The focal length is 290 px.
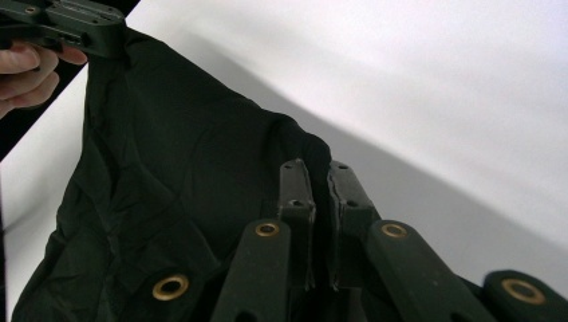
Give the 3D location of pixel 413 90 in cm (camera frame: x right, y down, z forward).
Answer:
(7.1, -3.8, 15.8)

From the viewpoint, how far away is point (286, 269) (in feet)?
0.19

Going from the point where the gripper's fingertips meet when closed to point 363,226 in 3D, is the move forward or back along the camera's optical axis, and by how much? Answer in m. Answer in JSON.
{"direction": "back", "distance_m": 0.037}

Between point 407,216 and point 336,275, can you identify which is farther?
point 407,216

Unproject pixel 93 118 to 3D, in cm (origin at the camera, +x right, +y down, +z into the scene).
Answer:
(-14.2, -3.1, 21.6)

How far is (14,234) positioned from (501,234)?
453mm

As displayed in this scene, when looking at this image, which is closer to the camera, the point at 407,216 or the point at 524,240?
the point at 524,240

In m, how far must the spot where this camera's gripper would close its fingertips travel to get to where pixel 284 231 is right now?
0.04

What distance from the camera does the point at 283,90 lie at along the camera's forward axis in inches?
8.18

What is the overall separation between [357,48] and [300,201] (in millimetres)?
145

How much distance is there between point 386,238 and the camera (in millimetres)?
65

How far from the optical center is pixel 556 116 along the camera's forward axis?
0.12m

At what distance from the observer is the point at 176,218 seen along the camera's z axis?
17.8 centimetres

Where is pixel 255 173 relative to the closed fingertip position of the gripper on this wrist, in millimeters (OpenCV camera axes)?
(-24, 0, 43)

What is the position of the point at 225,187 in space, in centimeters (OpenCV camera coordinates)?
(-3.2, 1.5, 16.2)

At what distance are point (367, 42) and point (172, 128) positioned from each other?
13.6 cm

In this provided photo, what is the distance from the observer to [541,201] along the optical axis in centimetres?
11.1

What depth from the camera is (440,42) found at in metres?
0.16

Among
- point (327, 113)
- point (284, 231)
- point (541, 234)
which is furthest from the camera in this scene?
point (327, 113)

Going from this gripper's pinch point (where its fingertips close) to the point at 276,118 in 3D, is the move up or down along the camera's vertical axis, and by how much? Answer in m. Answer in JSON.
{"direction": "up", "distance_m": 0.030}

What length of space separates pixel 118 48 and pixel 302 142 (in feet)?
0.49

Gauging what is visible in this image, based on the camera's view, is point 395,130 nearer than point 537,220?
No

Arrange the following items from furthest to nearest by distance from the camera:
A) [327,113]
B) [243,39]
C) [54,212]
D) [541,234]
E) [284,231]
[54,212]
[243,39]
[327,113]
[541,234]
[284,231]

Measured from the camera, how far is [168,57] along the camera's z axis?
20.0 cm

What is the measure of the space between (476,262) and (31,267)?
369 millimetres

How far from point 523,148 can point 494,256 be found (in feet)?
0.16

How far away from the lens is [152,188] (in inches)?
7.38
